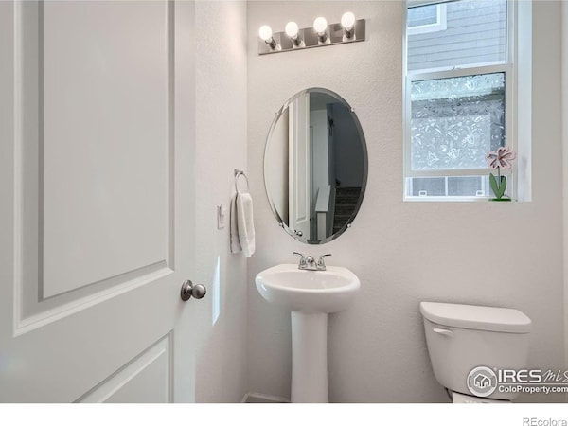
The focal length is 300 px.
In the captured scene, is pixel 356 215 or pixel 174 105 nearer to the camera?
pixel 174 105

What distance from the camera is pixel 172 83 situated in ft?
2.59

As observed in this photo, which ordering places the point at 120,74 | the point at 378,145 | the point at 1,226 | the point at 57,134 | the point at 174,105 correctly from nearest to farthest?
the point at 1,226 → the point at 57,134 → the point at 120,74 → the point at 174,105 → the point at 378,145

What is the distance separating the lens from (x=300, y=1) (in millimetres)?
1704

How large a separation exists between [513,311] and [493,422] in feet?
3.79

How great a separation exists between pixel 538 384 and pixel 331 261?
1099 millimetres

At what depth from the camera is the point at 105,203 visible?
58cm

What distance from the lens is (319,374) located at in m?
1.50

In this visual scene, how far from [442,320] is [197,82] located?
145 cm

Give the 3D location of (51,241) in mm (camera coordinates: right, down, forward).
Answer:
(-374, 47, 484)

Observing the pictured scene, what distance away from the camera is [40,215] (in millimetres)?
466

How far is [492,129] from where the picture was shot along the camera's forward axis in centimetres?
160

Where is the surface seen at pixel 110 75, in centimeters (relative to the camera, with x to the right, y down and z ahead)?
(-34, -27, 59)

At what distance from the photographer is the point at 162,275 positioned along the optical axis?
0.75 m

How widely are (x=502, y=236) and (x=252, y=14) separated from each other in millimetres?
1780

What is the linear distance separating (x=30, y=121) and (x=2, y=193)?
0.39ft

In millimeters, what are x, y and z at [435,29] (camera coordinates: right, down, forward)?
(833, -1005, 1676)

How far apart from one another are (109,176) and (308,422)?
558 mm

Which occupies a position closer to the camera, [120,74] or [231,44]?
[120,74]

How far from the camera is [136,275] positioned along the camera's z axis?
67 cm

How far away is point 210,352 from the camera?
53.4 inches

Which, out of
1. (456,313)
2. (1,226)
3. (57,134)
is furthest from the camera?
(456,313)
